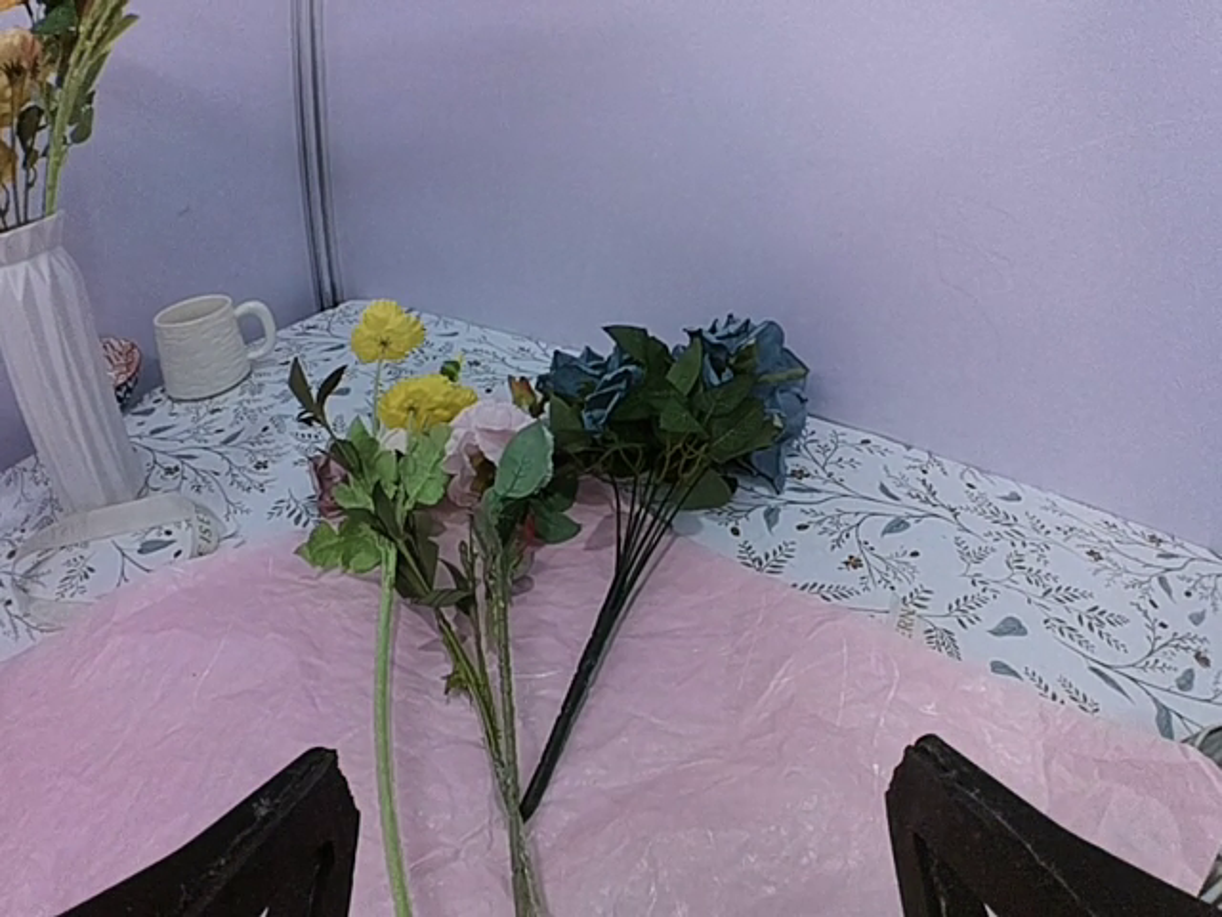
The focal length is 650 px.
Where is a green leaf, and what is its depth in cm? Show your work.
Pixel: (524, 472)
Edge pixels: (517, 498), (538, 422)
Span in pixels = √((538 - 517)² + (498 - 422)²) = 79 px
True span ≈ 5.1 cm
Distance = focal length × true span / span in pixels = 650 × 5.1 / 79 = 42.0 cm
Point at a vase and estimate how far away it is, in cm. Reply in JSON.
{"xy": [58, 392], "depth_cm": 35.1}
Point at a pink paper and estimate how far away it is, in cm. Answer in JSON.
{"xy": [753, 715], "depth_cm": 30.4}
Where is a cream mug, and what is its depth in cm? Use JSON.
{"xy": [205, 352], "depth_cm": 56.4}
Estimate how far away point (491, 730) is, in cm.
29.1
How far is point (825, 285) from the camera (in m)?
0.523
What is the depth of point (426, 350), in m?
0.691
